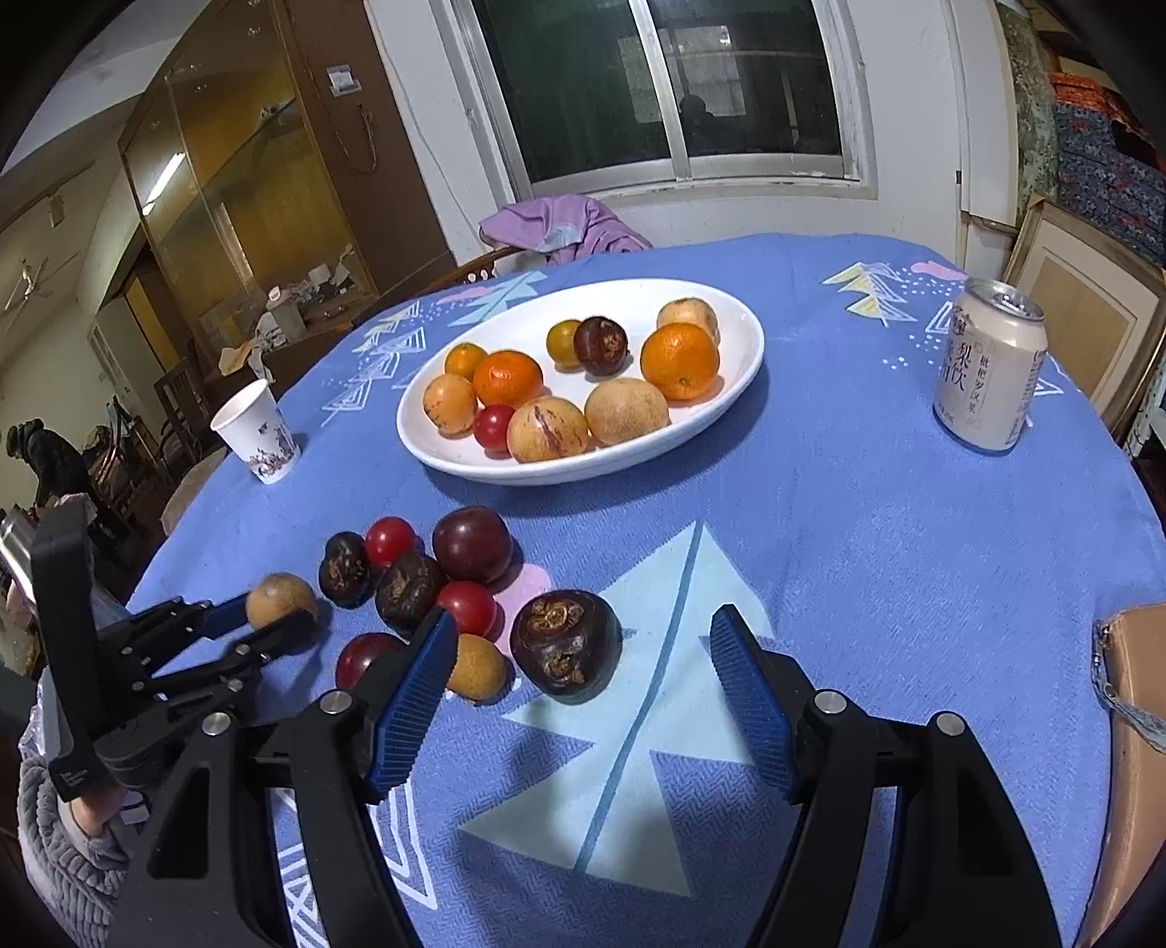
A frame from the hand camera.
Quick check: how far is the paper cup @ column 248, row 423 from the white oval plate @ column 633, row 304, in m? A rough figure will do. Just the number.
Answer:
0.36
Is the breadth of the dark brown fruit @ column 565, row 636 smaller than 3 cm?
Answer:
No.
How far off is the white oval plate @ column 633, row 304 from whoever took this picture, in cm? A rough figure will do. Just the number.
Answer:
36
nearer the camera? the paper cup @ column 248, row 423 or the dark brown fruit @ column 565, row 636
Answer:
dark brown fruit
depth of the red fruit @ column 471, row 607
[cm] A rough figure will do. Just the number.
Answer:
18
